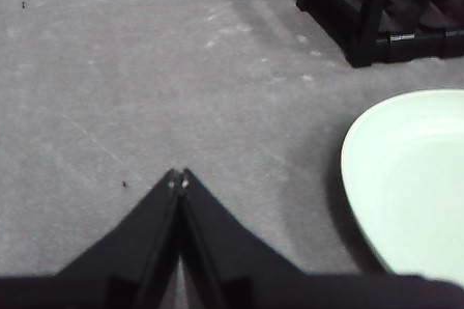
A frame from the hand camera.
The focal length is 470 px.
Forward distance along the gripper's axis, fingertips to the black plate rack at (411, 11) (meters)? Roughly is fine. ~0.26 meters
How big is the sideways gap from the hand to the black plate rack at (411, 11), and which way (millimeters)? 185 millimeters right
